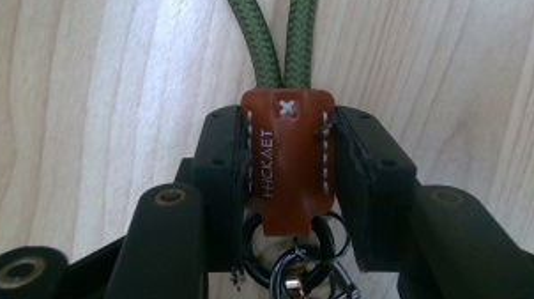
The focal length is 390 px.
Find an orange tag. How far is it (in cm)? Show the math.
Location: (287, 114)
Opposite edges: (287, 89), (287, 236)
Span in pixels = 236 - 89 = 147 px
True span: about 3.5 cm
Distance from the camera = focal length * true span / span in pixels = 390 * 3.5 / 147 = 9.3 cm
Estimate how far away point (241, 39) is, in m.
0.108
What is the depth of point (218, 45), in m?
0.108
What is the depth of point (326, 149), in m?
0.093
